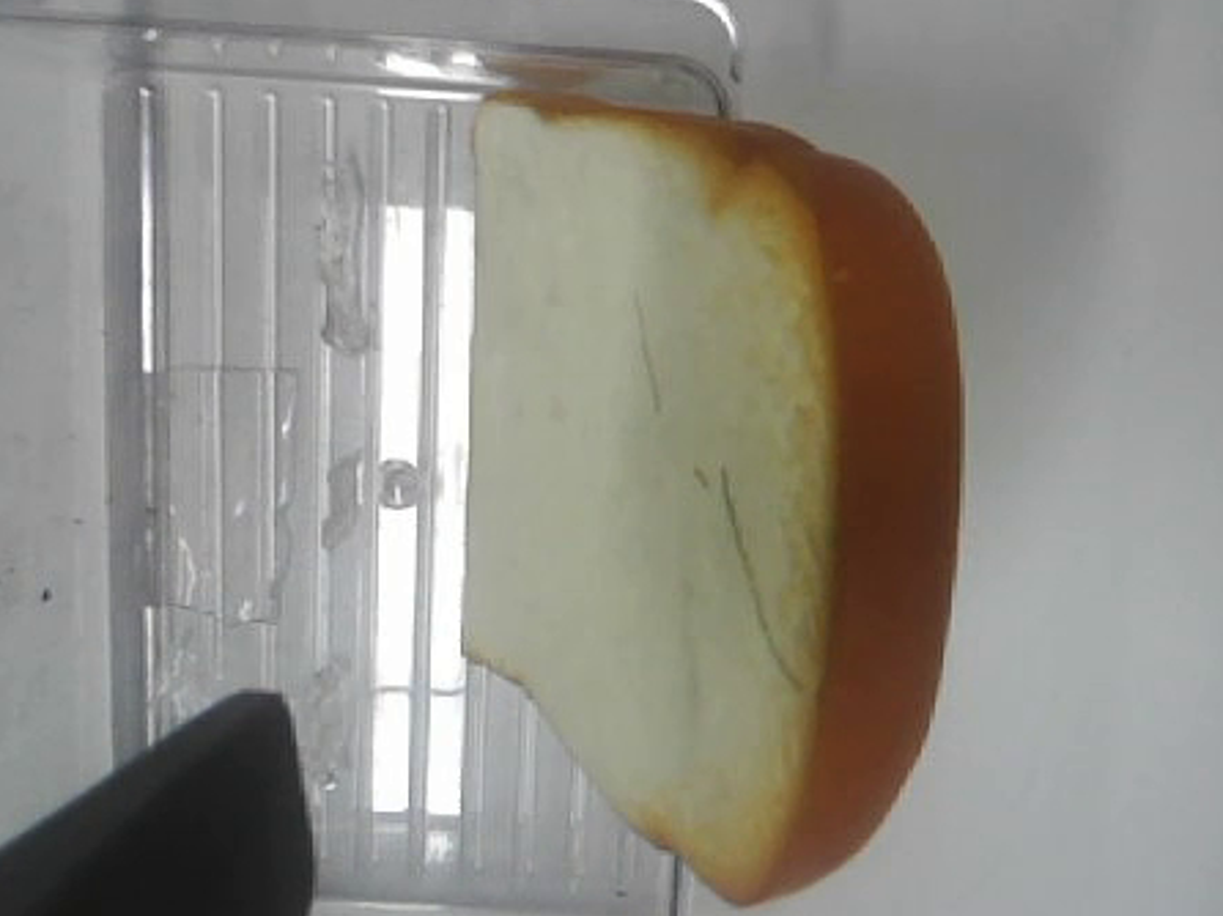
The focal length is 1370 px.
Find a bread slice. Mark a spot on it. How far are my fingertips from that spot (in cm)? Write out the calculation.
Where the fingertips would meet: at (806, 765), depth ≈ 12.0 cm
Bread slice: at (714, 434), depth ≈ 17.7 cm
Ahead = object depth - fingertip depth = 17.7 - 12.0 = 5.7 cm
Right of the fingertips ≈ -1.2 cm
Down from the fingertips ≈ -2.8 cm
Total distance = √(ahead² + right² + down²) = √(5.7² + (-1.2)² + (-2.8)²) = 6.5 cm
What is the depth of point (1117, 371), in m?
0.272
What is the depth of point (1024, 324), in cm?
27.1
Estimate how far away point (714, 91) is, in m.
0.263
